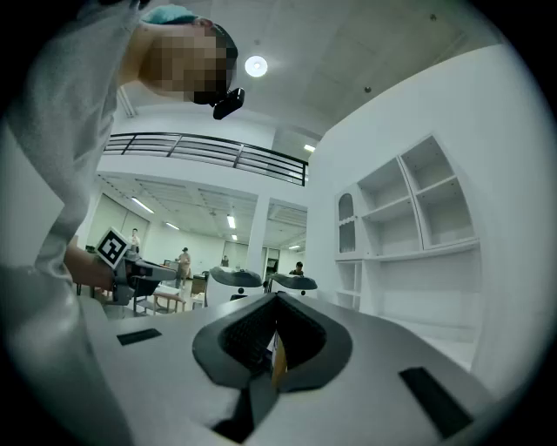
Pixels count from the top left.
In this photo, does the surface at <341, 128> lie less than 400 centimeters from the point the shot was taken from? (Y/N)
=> Y
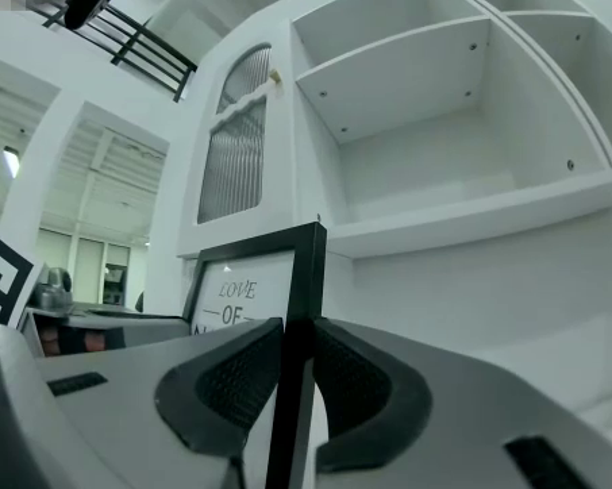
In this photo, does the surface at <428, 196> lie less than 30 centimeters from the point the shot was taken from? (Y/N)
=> N
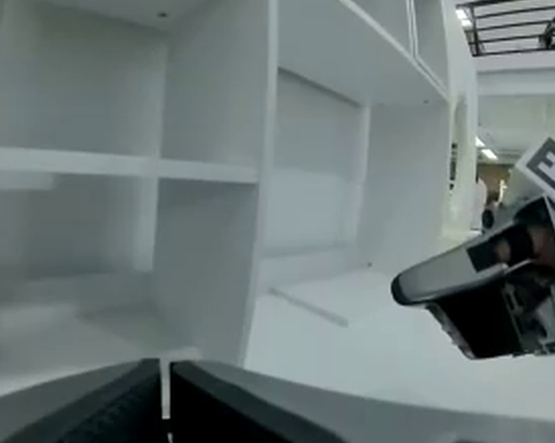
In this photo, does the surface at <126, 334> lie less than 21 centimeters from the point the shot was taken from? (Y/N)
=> N
